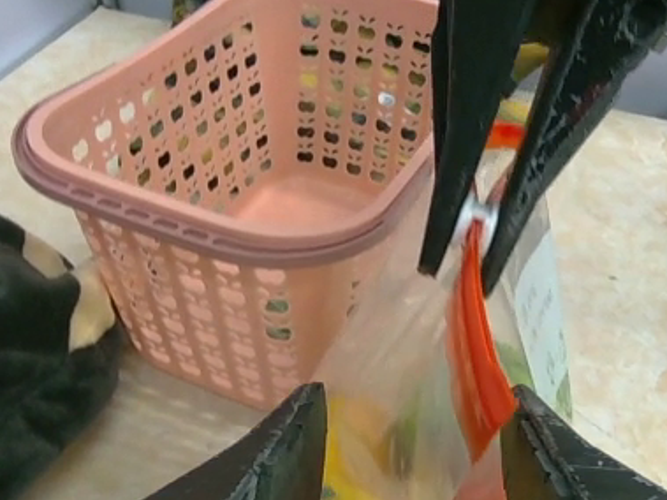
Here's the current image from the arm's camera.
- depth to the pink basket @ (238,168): 54 cm.
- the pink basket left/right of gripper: Left.
